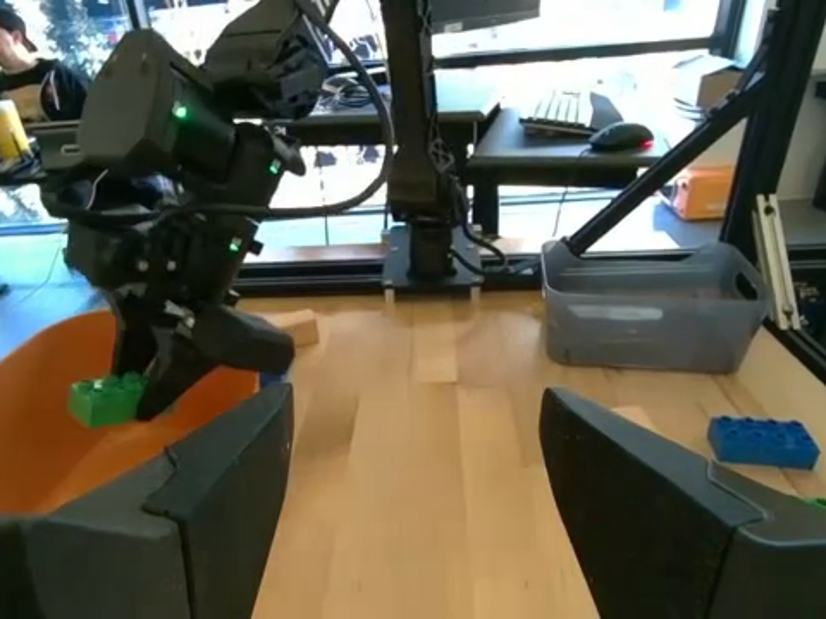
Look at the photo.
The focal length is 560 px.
Q1. I'm curious how wide the green block at [105, 398] is. I need it in cm. Roughly is fine.
A1. 3 cm

Q2. length the green block at [105, 398] please
I need it in cm. Roughly is fine.
A2. 5 cm

